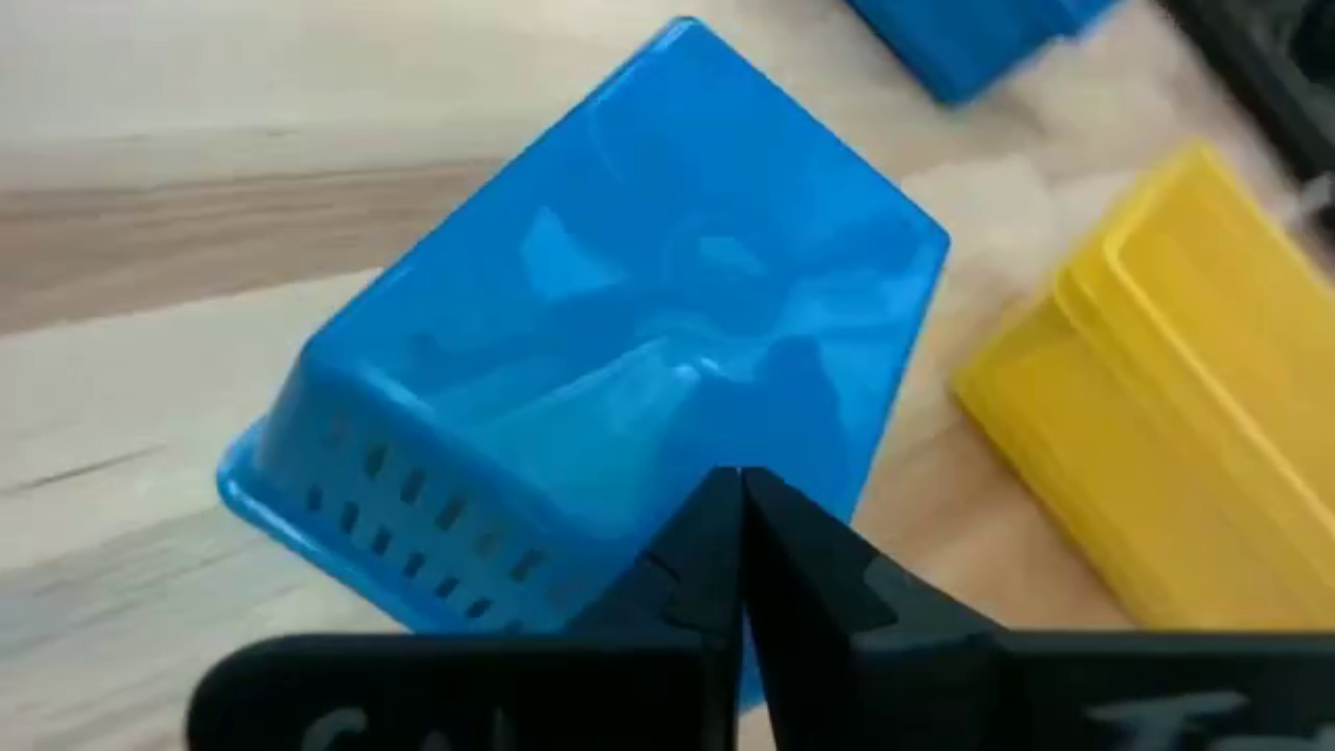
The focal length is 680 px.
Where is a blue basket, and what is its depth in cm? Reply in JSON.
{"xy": [641, 326], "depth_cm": 11.1}
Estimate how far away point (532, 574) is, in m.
0.099
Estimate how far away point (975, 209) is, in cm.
28.4
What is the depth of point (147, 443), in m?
0.126
